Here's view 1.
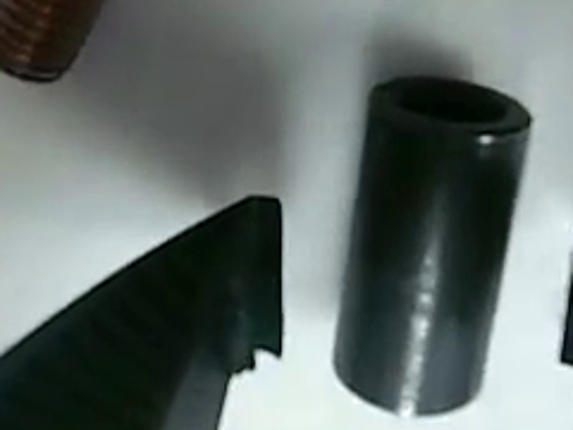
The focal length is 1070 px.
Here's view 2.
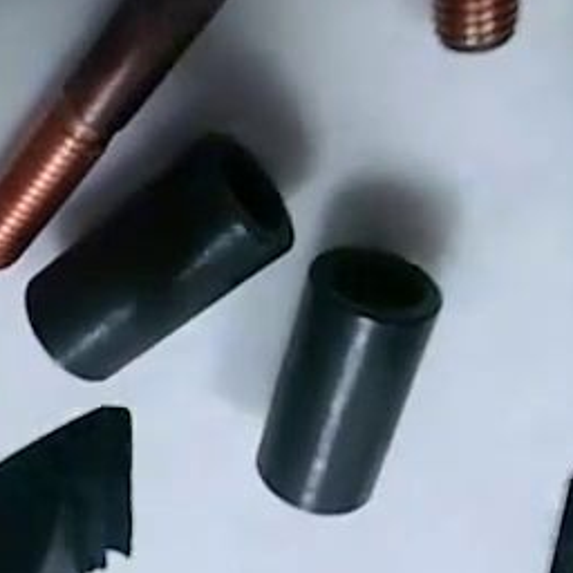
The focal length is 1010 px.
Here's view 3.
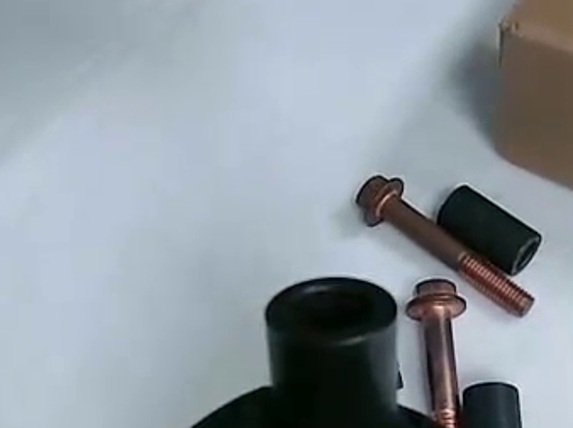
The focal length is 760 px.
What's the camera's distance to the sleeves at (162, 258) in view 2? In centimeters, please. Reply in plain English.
I'd say 12.7 cm.
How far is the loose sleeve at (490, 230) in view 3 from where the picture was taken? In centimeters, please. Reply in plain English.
26.8 cm.
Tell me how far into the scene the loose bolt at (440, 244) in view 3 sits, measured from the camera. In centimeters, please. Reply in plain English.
Estimated at 27.5 cm.
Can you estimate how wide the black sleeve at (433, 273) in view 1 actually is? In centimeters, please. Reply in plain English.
Around 1.7 cm, I'd say.
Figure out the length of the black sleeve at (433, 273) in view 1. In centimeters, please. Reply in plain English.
It comes to about 3.8 cm.
